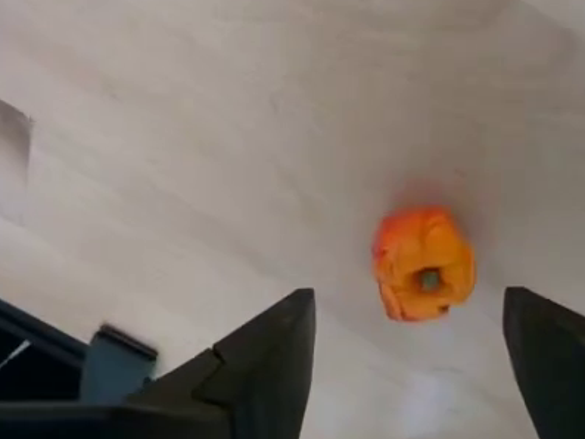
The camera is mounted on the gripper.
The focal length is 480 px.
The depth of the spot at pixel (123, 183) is 0.17 meters.
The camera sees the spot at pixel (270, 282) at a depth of 0.17 meters.
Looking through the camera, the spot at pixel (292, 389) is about 0.08 meters away.
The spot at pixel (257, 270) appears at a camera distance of 0.17 meters.
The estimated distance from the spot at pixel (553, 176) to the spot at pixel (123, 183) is 0.13 meters.
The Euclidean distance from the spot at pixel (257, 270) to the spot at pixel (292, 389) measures 0.09 meters.
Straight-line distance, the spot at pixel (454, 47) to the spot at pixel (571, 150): 0.04 meters.
